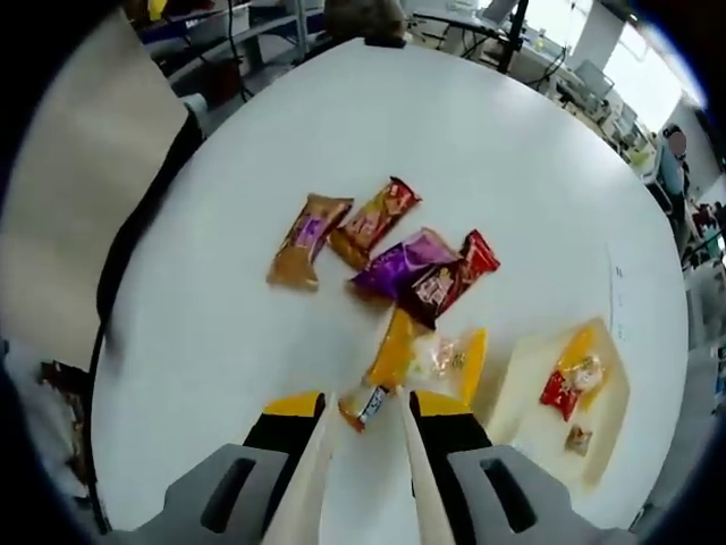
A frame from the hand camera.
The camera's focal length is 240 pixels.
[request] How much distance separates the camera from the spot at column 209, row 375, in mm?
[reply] 149 mm
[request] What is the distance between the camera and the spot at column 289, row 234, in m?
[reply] 0.17 m
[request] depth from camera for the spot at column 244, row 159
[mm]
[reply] 218 mm
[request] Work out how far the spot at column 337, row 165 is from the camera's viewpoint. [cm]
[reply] 21 cm
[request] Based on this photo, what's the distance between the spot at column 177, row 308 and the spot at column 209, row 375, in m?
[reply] 0.07 m
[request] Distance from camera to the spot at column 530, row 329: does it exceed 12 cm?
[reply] yep
